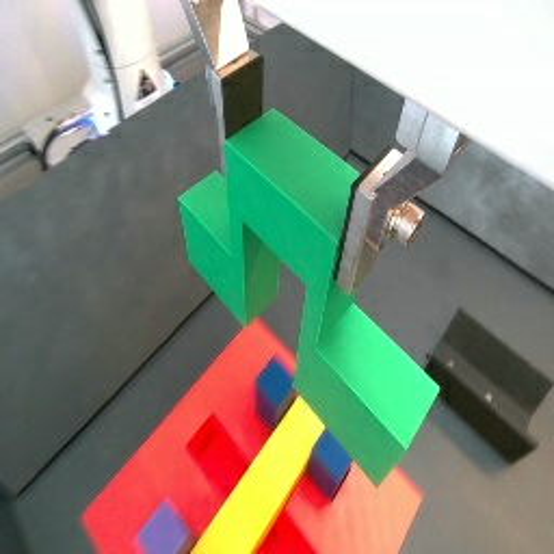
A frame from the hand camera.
Next: the point at (453, 241) or the point at (265, 351), which is closer to the camera? Reply in plain English.
Answer: Pretty sure it's the point at (265, 351).
Length of the straight line joining the point at (265, 351) and the point at (453, 241)? Reply in plain English.
Answer: Estimated: 36.2cm.
How far into the scene is the point at (334, 466), counting from the camera? Reply in plain English.
Answer: I'd say 28.4cm.
Does the point at (464, 206) fall at a range of less than 100cm from the camera? Return a boolean.
Answer: true
Could you check if the point at (232, 511) is closer to the camera than 10cm? Return a boolean.
Answer: false
how far away is the point at (323, 351) from the camera in this shot
Reply in plain English.
Answer: Close to 17.5cm.
